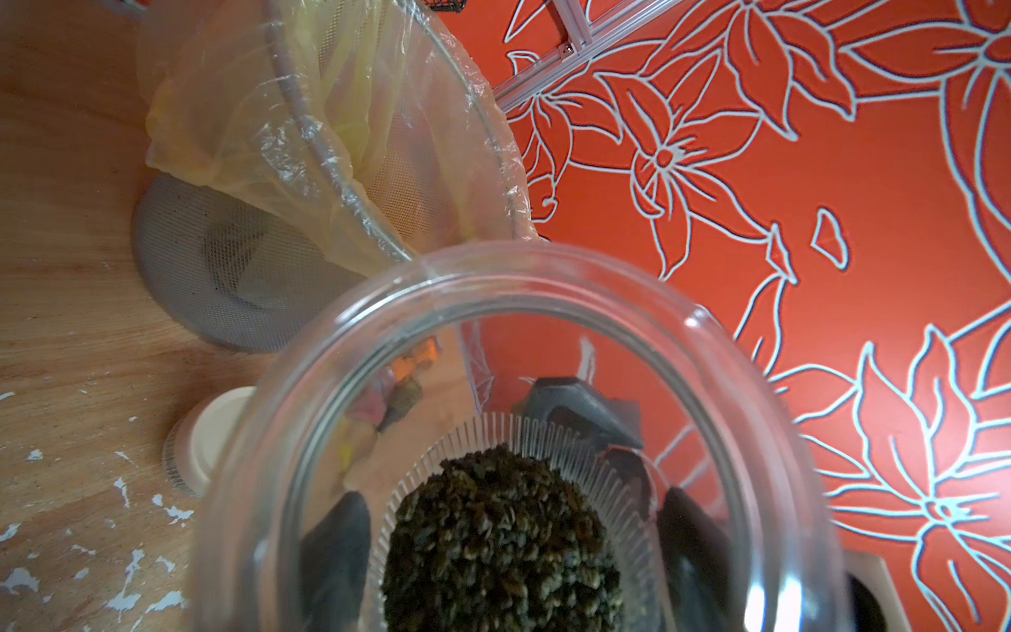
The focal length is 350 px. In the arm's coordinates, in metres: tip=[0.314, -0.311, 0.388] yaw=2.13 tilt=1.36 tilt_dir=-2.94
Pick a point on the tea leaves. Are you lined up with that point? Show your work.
Tea leaves: pixel (497, 546)
Going straight down, the gripper lands at: (51, 574)
Error right in the image ≈ -0.018 m, ignoring height (the point only appears right of the landing spot because of the viewpoint)
Error up in the image ≈ -0.011 m, ignoring height (the point only appears above the landing spot because of the viewpoint)
Image right, in the arm's axes = (cos(yaw), sin(yaw)) = (cos(2.13), sin(2.13)) = (-0.531, 0.848)
Image up, in the arm's axes = (-sin(yaw), cos(yaw)) = (-0.848, -0.531)
Move = error right × image right + error up × image up = -0.018 × (-0.531, 0.848) + (-0.011) × (-0.848, -0.531) = (0.019, -0.009) m
Goal = tip + move = (0.314, -0.311) + (0.019, -0.009) = (0.333, -0.320) m
Distance to move = √(0.019² + (-0.009)²) = 0.021 m
Lined up (within 0.02 m)? 0.021 ≥ 0.02, so no
